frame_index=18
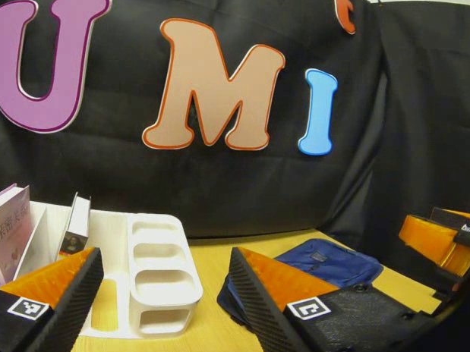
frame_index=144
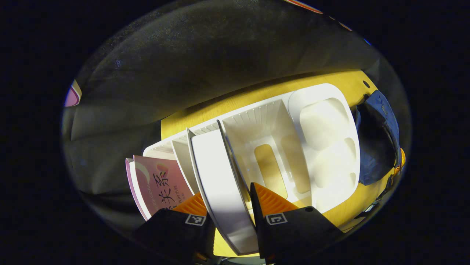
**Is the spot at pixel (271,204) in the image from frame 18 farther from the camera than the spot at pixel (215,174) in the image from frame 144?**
yes

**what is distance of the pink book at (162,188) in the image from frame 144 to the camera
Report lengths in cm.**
11.0

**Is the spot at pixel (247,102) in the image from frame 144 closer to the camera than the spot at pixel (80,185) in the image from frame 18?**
yes

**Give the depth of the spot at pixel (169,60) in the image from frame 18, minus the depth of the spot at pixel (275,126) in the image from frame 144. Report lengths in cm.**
18.1

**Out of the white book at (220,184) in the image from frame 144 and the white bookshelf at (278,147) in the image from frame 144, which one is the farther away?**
white bookshelf

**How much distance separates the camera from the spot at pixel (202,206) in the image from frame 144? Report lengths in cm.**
8.4

